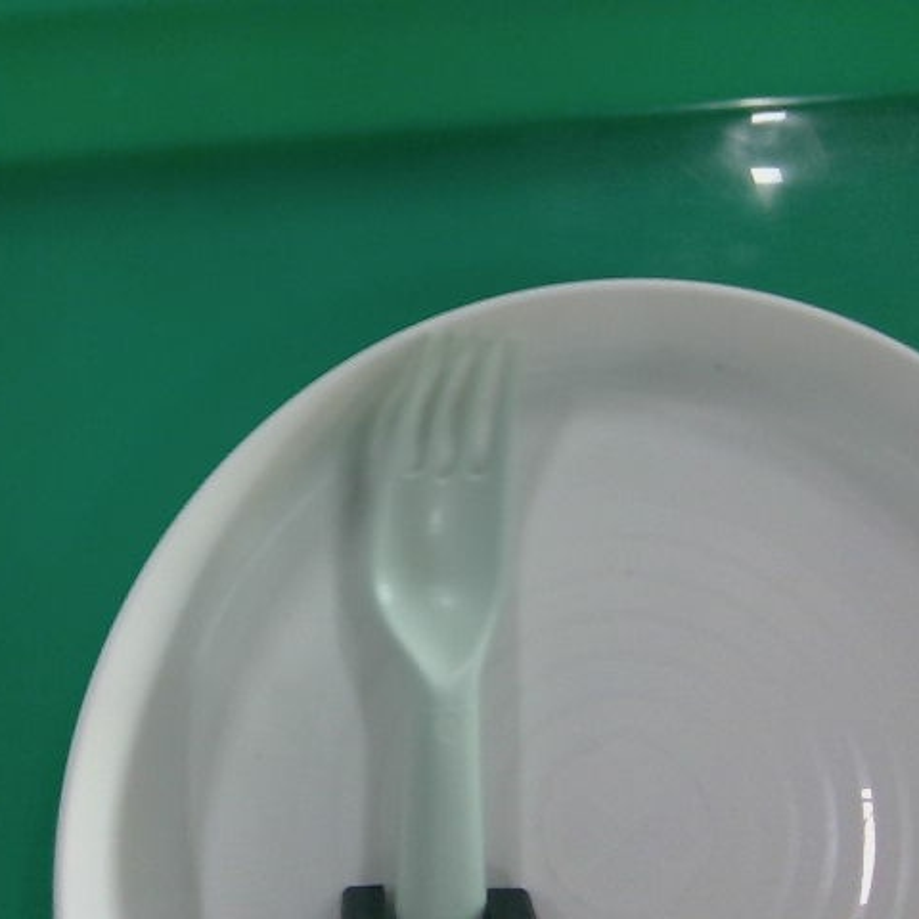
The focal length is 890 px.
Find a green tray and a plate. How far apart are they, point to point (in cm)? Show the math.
Green tray: pixel (73, 234), depth ≈ 16.7 cm
Plate: pixel (738, 671), depth ≈ 15.3 cm
Gap across the image ≈ 14.3 cm
Depth gap = 16.7 - 15.3 = 1.4 cm
Distance = √(gap across the image² + depth gap²) = √(14.3² + 1.4²) = 14.4 cm
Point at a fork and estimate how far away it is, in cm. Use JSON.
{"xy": [439, 450], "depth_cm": 15.3}
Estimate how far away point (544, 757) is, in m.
0.150
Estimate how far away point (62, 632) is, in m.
0.159
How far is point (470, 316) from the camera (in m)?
0.150
